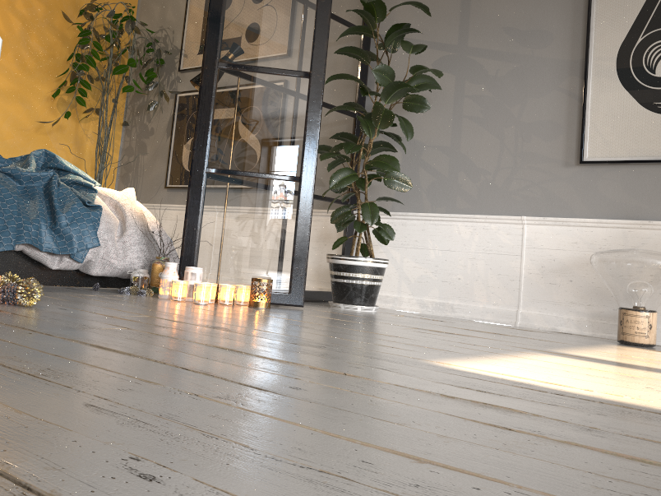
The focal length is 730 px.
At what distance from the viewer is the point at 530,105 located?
13.3 feet

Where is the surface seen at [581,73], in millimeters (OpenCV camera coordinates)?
(1361, -943, 3881)

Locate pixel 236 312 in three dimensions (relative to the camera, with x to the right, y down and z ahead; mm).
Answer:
(-402, 274, 3139)

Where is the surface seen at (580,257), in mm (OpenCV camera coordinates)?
(1305, 45, 3835)

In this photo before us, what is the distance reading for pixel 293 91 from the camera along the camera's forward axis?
3749 millimetres

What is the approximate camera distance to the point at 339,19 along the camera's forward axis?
14.8 ft

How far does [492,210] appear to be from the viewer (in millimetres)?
4158

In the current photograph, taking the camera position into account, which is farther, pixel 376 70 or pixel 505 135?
pixel 505 135

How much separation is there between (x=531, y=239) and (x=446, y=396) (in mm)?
2647

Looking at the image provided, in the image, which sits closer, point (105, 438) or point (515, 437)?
point (105, 438)

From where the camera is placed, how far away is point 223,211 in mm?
3707

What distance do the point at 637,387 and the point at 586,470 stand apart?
101cm

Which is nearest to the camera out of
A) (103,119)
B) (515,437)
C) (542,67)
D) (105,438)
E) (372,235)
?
(105,438)

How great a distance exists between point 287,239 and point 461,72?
61.3 inches

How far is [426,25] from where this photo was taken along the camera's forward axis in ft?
14.8

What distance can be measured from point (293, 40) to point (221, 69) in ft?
1.35

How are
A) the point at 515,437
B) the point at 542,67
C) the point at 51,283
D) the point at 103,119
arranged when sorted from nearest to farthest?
the point at 515,437
the point at 51,283
the point at 542,67
the point at 103,119

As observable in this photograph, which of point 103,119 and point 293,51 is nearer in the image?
point 293,51

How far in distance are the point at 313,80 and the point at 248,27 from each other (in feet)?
1.44

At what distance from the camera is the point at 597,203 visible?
3.79 m

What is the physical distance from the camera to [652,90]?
11.9 ft

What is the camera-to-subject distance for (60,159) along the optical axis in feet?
13.4

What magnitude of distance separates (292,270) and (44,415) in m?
2.68
